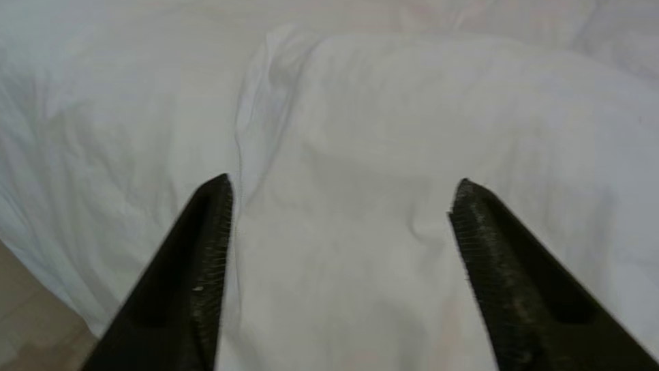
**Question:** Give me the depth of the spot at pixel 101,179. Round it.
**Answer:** About 50 cm

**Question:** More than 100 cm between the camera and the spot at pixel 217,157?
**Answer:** No

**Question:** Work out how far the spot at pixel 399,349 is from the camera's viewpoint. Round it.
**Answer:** About 34 cm

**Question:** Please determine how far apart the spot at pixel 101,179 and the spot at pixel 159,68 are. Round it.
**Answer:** About 16 cm

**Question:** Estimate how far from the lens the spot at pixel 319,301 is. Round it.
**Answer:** About 36 cm

